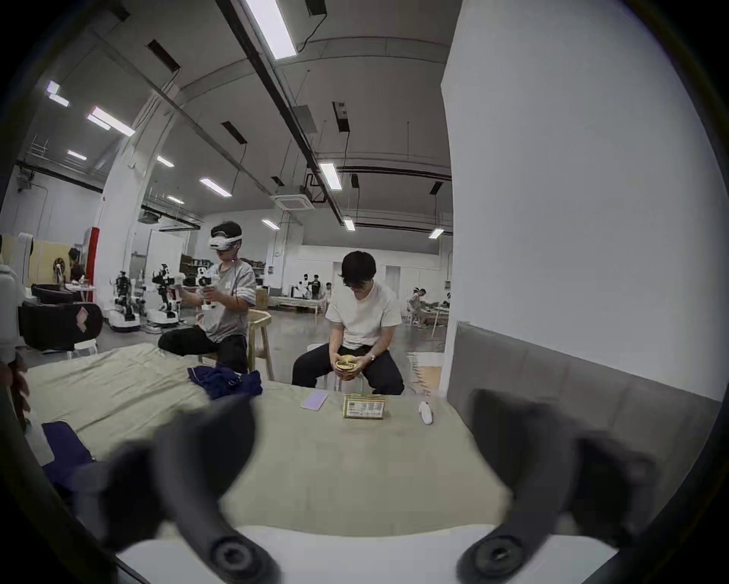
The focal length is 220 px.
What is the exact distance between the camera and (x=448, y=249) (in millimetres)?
9110

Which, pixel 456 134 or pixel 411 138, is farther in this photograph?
pixel 411 138

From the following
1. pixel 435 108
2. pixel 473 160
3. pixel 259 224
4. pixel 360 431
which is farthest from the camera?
pixel 259 224

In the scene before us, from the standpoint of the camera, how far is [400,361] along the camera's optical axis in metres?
3.164

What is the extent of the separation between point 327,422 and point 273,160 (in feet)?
26.707

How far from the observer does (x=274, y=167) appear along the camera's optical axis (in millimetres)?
6746

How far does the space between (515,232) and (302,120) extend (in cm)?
612.4

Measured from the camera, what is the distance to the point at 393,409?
820 millimetres

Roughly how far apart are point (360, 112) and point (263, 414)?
19.812 ft

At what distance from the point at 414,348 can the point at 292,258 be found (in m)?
7.297

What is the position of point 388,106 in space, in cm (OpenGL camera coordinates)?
(57.8, 440.1, -386.3)

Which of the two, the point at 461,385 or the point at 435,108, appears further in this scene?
the point at 435,108

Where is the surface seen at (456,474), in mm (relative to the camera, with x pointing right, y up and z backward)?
(253, -500, -421)

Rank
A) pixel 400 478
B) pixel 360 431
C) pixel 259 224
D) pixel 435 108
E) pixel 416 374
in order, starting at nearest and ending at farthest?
pixel 400 478 → pixel 360 431 → pixel 416 374 → pixel 435 108 → pixel 259 224

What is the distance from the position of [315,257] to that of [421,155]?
238.63 inches

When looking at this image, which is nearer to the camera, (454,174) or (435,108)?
(454,174)

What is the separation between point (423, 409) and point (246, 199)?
11219 mm

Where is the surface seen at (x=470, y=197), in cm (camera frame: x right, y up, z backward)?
(62.1, 55.4, -109.2)

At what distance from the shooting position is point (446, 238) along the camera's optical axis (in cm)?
913.0

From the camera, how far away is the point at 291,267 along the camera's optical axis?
943.0 cm

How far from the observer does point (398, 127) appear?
459.8 cm

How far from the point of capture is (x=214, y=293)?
1024mm

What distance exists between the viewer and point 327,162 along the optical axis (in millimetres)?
3753
